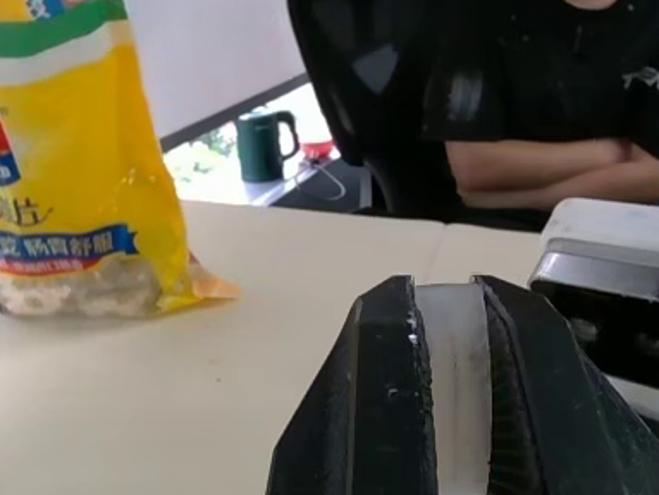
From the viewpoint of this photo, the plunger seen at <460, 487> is 3.4 inches away.
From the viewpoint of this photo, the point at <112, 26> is 18.5 inches away.
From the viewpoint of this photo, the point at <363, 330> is 3.2 inches away.
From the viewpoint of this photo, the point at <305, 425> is 2.8 inches away.
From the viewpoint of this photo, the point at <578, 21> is 37.2 inches away.
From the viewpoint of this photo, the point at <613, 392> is 2.8 inches away.
